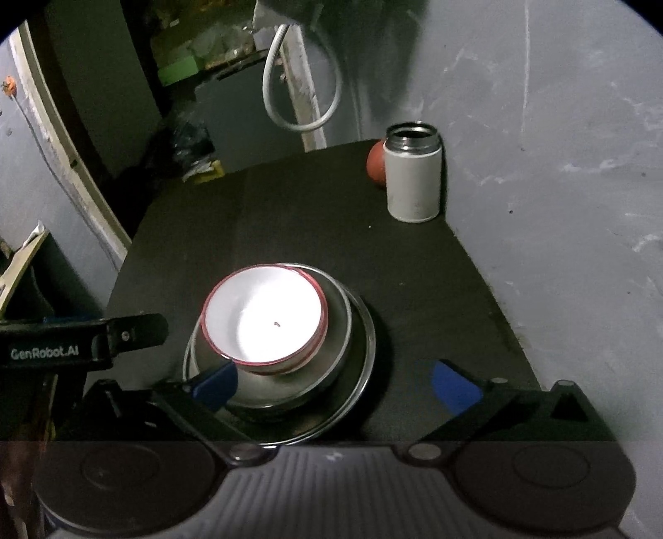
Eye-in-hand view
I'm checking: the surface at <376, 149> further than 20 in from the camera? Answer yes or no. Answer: No.
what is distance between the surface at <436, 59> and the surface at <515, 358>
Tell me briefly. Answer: roughly 11.6 in
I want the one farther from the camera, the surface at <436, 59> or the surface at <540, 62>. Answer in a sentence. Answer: It's the surface at <436, 59>.
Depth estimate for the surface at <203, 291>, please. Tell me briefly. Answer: 13.4 in from the camera.
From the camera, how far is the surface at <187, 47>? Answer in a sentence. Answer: That's 51.4 in.
